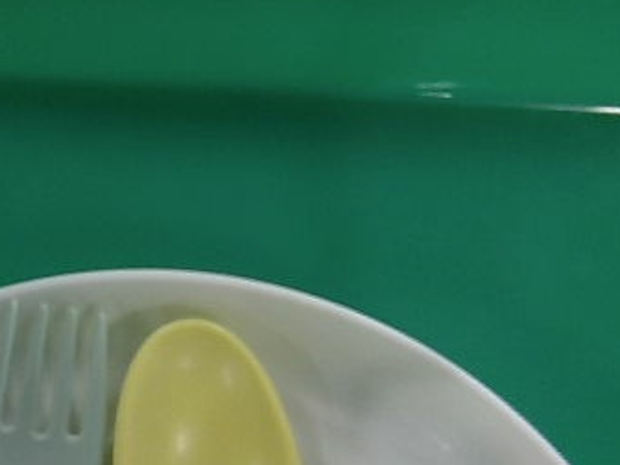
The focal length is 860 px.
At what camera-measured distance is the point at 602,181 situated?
7.09 inches

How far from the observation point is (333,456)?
0.526 ft

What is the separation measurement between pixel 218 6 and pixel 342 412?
0.252 ft

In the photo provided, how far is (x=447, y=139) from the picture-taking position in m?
0.178

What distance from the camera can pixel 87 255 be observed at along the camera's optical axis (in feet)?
0.546

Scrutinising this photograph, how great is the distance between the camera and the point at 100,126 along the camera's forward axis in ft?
0.560

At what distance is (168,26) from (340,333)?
2.50 inches

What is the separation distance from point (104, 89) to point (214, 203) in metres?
0.032

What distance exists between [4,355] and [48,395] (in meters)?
0.011

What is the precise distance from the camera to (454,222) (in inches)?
6.91

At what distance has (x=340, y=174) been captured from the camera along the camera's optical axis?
175 mm

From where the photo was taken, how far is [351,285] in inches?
6.75

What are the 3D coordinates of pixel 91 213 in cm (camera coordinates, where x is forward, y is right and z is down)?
(16.8, -4.3, -0.4)

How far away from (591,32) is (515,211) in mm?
36

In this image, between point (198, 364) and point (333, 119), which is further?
point (333, 119)

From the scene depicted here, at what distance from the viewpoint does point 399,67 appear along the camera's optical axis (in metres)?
0.170

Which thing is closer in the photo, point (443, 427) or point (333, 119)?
point (443, 427)

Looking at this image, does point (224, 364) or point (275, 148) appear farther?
point (275, 148)

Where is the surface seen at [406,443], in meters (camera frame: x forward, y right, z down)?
(0.160, 0.018, 0.039)

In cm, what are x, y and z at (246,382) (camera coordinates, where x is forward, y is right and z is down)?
(15.1, -1.1, 2.7)

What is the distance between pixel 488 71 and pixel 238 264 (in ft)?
0.196
